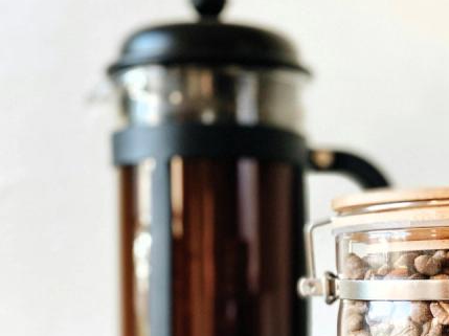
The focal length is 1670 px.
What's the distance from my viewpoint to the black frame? 81.9 centimetres.
